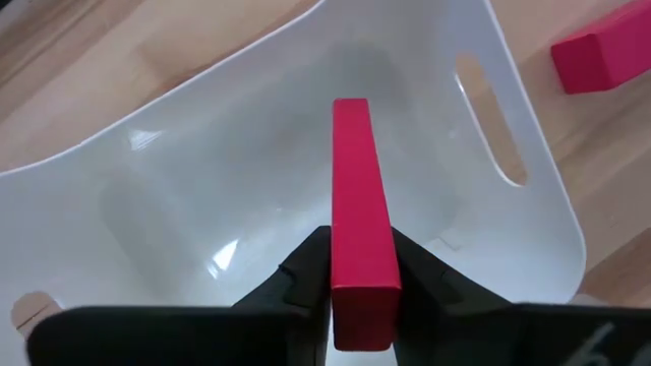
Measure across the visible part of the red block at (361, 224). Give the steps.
Physical size ≈ 1.6 cm
Endpoints: (332, 224), (390, 224)
Apparent size = 390 − 332 = 58 px
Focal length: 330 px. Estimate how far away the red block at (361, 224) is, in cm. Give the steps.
Depth = focal length × physical size ÷ apparent size = 330 × 1.6 ÷ 58 = 9.1 cm
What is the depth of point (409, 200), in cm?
19.2
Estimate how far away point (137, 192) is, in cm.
18.1
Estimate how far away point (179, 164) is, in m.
0.180
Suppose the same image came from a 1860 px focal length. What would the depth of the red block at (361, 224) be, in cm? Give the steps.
Depth = focal length × physical size ÷ apparent size = 1860 × 1.6 ÷ 58 = 51.3 cm
